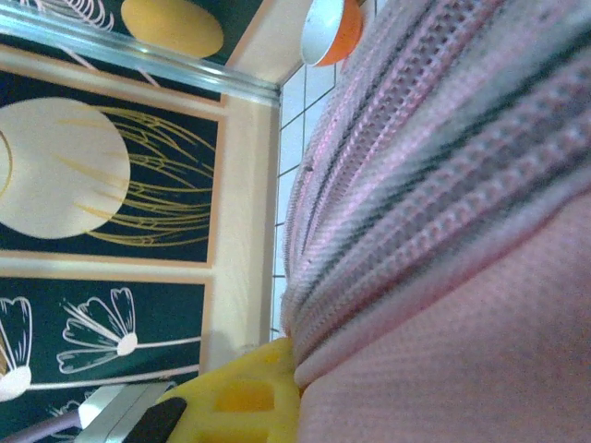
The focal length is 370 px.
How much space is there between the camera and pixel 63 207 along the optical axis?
2.096ft

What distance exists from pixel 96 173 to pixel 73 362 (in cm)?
33.3

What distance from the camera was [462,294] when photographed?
0.186 ft

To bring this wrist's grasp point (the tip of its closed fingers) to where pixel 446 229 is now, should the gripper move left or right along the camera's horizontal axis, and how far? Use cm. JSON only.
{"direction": "right", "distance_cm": 2.3}

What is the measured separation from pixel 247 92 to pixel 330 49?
360 millimetres

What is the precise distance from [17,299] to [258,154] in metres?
0.520

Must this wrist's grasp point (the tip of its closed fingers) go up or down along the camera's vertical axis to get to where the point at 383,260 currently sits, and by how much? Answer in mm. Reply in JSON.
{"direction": "up", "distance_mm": 28}

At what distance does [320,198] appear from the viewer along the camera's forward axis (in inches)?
3.21

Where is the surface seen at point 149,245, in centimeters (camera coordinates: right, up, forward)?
(-28.0, -3.8, 69.7)

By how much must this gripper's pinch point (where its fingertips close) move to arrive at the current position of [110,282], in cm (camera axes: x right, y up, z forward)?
(-33.8, -7.0, 56.5)

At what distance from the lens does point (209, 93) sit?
2.593 feet

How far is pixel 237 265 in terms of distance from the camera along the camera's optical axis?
76.9cm

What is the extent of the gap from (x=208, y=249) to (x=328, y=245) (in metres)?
0.698

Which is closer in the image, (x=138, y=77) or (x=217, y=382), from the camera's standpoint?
(x=217, y=382)

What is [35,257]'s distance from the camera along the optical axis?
61.0 cm

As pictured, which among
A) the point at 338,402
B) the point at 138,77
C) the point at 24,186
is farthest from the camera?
the point at 138,77

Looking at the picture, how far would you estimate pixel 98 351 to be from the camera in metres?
0.635

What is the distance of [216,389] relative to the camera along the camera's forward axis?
0.220ft

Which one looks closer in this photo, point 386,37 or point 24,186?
point 386,37

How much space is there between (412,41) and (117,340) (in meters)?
0.719

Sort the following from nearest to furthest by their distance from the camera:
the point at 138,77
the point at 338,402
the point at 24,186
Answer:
1. the point at 338,402
2. the point at 24,186
3. the point at 138,77

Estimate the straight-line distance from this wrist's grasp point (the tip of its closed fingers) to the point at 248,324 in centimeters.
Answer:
70.0

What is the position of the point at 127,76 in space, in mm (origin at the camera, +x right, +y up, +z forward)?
(-331, 295, 715)

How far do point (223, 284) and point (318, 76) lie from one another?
0.442 metres

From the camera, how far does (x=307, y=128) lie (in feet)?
2.128

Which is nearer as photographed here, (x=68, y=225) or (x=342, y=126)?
(x=342, y=126)

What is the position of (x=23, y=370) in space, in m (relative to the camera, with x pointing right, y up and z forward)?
(-0.437, -0.234, 0.581)
